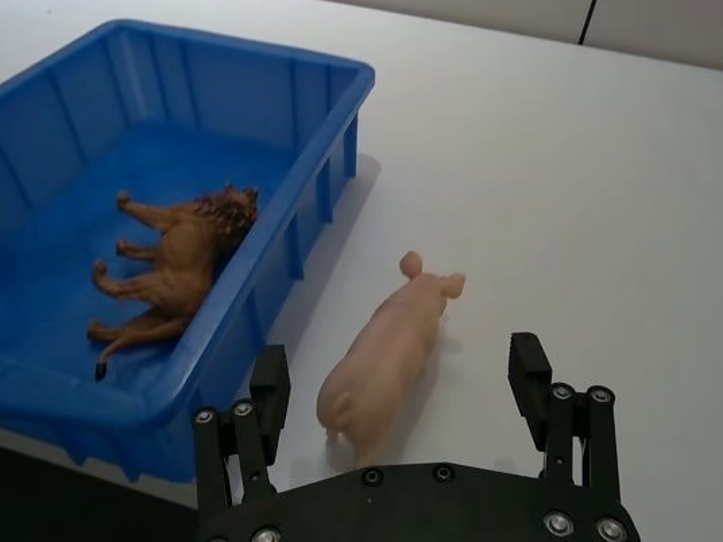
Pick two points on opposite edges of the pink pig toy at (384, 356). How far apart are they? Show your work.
Real size: about 3.0 cm
Edge pixels: (354, 341), (421, 376)
Size in pixels = sqrt((421 - 354)^2 + (376 - 341)^2) = 76 px
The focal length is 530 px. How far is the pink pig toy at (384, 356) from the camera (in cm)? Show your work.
Depth = focal length * real size / size in pixels = 530 * 3.0 / 76 = 20.9 cm
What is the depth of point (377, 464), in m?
0.22
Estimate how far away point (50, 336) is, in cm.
24.8
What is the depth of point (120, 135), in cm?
35.9
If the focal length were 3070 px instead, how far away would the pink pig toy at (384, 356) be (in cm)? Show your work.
Depth = focal length * real size / size in pixels = 3070 * 3.0 / 76 = 121.2 cm
